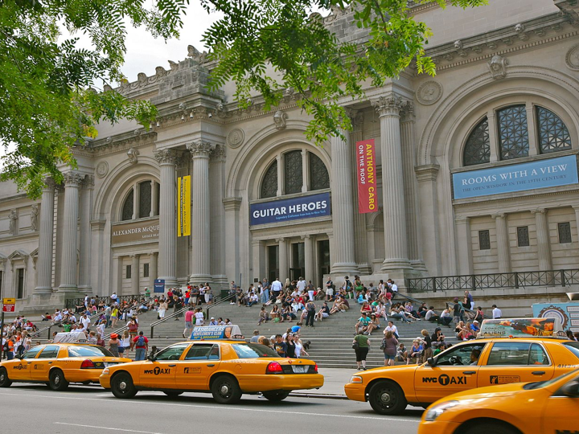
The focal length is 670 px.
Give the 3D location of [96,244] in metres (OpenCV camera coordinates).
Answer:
(-13.50, 1.94, 46.71)

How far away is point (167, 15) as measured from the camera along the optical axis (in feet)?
32.4

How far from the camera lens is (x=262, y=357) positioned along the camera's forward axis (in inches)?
566

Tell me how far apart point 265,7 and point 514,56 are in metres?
23.6

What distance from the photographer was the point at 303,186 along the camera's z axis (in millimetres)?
37426

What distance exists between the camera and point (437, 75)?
3288cm

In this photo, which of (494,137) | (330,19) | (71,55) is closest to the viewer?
(71,55)

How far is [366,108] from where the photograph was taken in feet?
115

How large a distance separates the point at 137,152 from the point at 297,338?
1009 inches

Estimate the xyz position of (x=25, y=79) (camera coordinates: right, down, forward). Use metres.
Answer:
(-3.96, -2.07, 10.01)

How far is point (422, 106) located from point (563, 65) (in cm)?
674

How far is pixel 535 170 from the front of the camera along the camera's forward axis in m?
29.7

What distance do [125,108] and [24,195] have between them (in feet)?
139

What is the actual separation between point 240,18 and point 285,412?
7134mm

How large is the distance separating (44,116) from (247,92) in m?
3.47

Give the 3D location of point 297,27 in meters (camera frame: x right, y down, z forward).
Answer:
(0.13, -2.82, 10.03)

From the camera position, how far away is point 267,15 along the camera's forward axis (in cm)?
1007

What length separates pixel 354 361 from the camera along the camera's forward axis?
23684 mm

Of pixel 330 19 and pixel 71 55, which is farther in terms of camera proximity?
pixel 330 19

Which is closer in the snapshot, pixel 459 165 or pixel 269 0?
pixel 269 0

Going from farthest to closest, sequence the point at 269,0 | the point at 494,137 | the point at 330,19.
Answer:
the point at 330,19 > the point at 494,137 > the point at 269,0

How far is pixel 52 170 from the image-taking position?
11952 mm
